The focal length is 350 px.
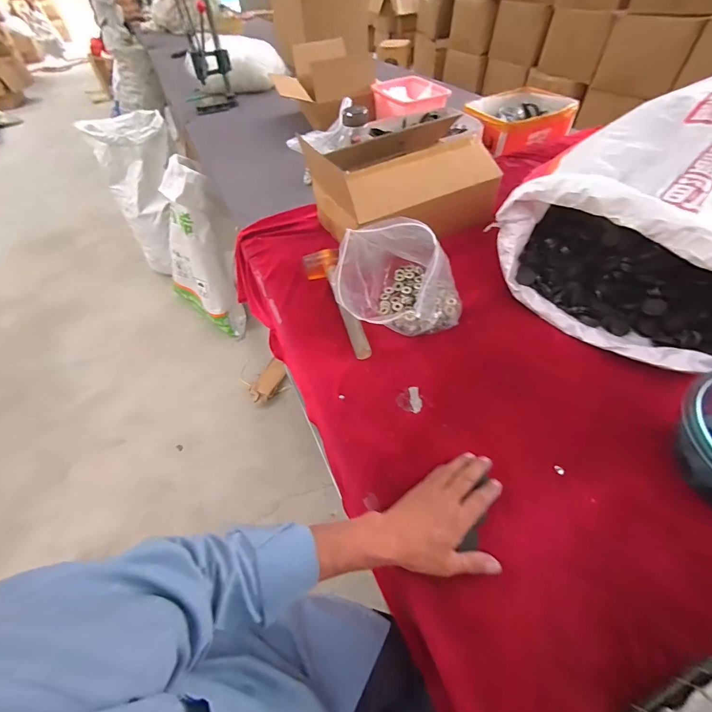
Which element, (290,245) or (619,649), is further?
(290,245)

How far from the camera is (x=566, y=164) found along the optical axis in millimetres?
653

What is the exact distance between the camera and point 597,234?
26.36 inches

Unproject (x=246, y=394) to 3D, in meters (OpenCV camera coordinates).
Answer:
(-0.455, 0.159, 1.431)

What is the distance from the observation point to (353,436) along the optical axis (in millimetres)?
547

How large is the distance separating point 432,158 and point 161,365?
1.339 m

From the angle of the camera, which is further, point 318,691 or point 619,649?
point 318,691

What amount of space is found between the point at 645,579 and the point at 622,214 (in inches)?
19.05

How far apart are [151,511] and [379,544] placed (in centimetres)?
110.5

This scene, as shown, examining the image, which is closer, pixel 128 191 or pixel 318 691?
pixel 318 691

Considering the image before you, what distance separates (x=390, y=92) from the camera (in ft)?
3.992

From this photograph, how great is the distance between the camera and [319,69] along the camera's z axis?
3.947 feet

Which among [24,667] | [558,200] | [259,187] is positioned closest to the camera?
[24,667]

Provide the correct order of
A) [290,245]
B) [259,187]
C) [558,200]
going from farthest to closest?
[259,187] > [290,245] > [558,200]

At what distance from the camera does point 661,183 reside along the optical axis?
578mm

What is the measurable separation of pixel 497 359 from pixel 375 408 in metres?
0.213

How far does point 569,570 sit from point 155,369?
153.3 cm

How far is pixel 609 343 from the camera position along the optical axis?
607 millimetres

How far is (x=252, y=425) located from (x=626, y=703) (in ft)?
3.915

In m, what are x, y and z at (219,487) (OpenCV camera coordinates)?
(-0.480, 0.461, 1.222)

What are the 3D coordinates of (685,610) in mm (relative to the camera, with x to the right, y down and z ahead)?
(349, 271, 403)

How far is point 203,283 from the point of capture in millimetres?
1480

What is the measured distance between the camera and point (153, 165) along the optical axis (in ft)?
5.085
